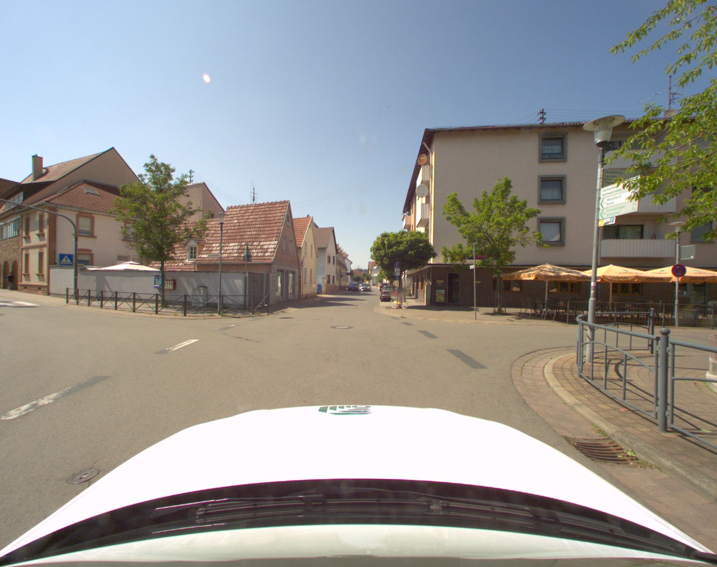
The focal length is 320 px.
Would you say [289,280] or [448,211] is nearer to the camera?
[448,211]

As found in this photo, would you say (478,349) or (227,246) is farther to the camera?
(227,246)

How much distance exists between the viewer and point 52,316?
12543 mm

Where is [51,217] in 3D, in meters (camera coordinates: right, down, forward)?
(-24.20, -5.15, 23.89)

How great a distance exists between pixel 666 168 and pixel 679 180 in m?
1.22

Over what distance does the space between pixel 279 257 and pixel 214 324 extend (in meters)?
11.3

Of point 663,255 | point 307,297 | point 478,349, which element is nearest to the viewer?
point 478,349

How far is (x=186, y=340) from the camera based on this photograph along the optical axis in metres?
7.87

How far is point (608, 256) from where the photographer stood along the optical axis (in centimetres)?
2206

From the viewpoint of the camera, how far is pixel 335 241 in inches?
1857

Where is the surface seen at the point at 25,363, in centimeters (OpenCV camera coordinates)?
(-639, 152, 579)

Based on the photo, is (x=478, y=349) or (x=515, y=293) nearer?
(x=478, y=349)

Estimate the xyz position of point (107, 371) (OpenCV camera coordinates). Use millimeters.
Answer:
(-4350, 1501, 5308)

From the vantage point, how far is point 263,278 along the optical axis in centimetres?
1944

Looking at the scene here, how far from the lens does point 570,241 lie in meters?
22.4

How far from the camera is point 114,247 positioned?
2761 centimetres

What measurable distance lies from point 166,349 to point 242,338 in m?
1.82

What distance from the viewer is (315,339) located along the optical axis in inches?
320

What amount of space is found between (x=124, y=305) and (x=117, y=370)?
49.4 feet

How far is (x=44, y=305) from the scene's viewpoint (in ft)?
57.4

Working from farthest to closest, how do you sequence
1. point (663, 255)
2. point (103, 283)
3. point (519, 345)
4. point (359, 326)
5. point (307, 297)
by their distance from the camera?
point (307, 297) → point (663, 255) → point (103, 283) → point (359, 326) → point (519, 345)

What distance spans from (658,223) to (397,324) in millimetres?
7697

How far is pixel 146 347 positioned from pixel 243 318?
23.6 feet
